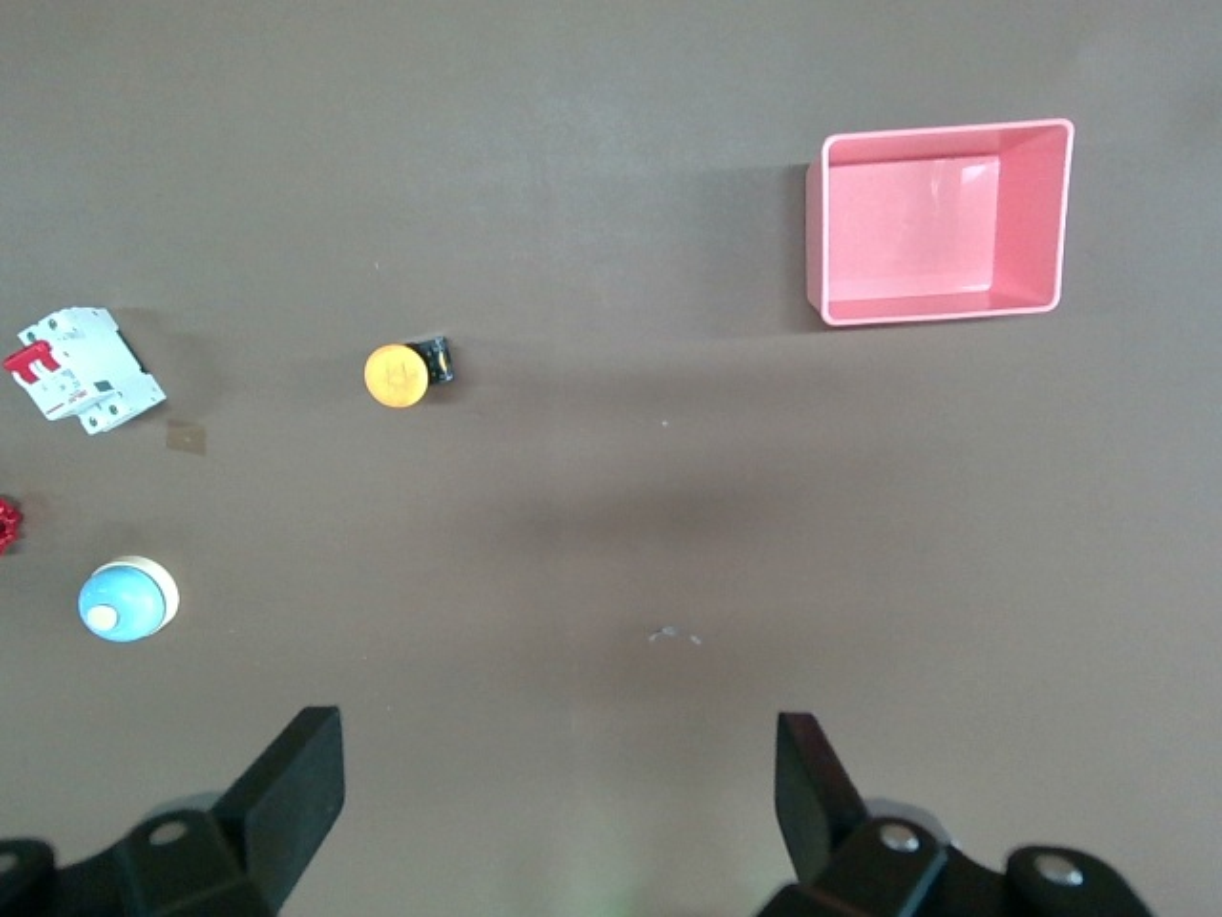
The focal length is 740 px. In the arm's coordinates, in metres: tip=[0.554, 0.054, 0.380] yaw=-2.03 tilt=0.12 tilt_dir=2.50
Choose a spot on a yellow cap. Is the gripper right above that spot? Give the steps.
Yellow cap: pixel (396, 373)
Where the gripper would land: (606, 421)
Gap right in the picture ≈ -0.127 m
Gap up in the picture ≈ 0.044 m
Picture right, in the arm's axes = (cos(yaw), sin(yaw)) = (cos(-2.03), sin(-2.03)) = (-0.443, -0.896)
Picture up, in the arm's axes = (-sin(yaw), cos(yaw)) = (0.896, -0.443)
Move = gap right · picture right + gap up · picture up = -0.127 · (-0.443, -0.896) + 0.044 · (0.896, -0.443) = (0.096, 0.094) m
Goal = tip + move = (0.554, 0.054) + (0.096, 0.094) = (0.650, 0.148) m
Distance to move = √(0.096² + 0.094²) = 0.134 m
Lined up (within 0.02 m)? 0.134 ≥ 0.02, so no
